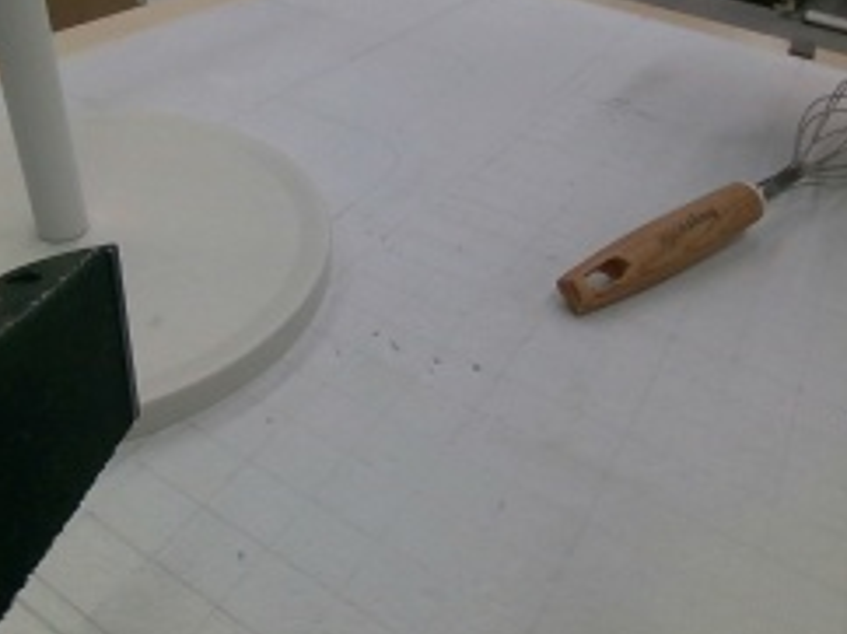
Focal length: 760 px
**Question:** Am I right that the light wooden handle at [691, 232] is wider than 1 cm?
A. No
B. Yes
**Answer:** B. Yes

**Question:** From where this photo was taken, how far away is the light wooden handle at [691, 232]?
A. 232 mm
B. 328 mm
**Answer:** B. 328 mm

